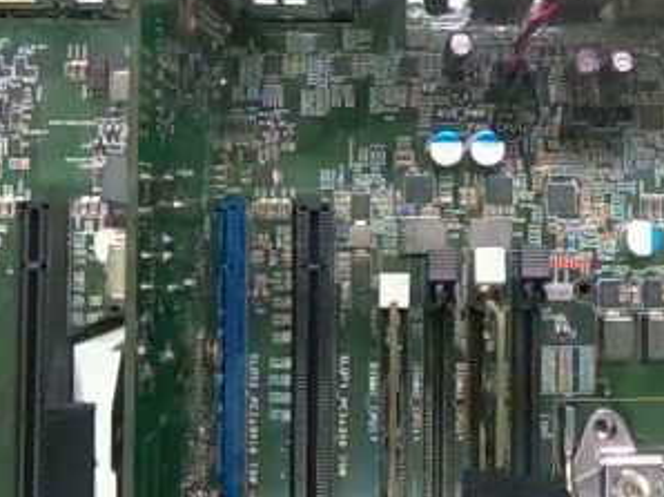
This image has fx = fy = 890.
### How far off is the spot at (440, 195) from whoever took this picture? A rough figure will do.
21 centimeters

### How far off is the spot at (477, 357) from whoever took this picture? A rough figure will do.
20 centimeters

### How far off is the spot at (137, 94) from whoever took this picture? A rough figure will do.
14 centimeters

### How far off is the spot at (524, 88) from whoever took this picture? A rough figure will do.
20 centimeters

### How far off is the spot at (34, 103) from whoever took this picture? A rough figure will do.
21 centimeters

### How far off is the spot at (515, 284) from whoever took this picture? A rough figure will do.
20 centimeters

